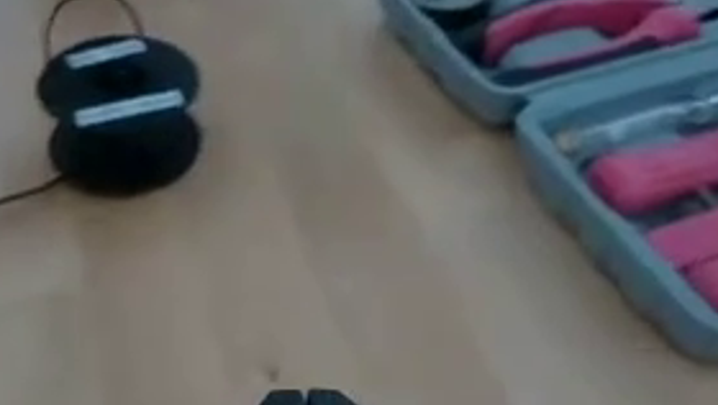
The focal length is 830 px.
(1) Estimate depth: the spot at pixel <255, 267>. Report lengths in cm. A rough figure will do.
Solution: 32 cm
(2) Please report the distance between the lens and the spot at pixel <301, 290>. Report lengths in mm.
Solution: 309 mm
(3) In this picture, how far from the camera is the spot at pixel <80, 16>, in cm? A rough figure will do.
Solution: 44 cm
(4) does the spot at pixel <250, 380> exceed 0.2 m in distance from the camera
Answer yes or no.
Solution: yes
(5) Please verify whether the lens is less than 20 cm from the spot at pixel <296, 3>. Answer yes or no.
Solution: no
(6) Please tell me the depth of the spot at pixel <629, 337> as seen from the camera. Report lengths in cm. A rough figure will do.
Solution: 30 cm
